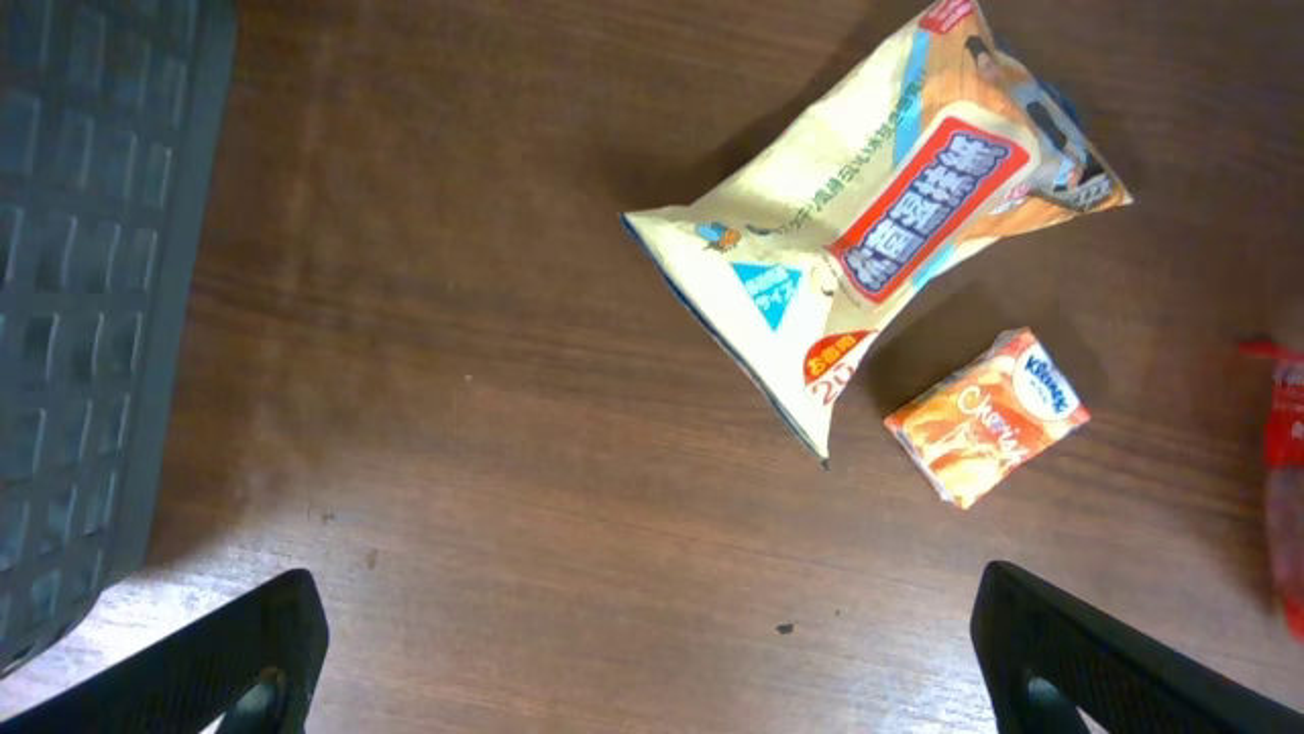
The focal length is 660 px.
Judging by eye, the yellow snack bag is 289 mm from the camera.
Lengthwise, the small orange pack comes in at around 75 mm.
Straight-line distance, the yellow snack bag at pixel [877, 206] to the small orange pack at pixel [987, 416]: 107 mm.
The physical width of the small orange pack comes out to 49 mm.
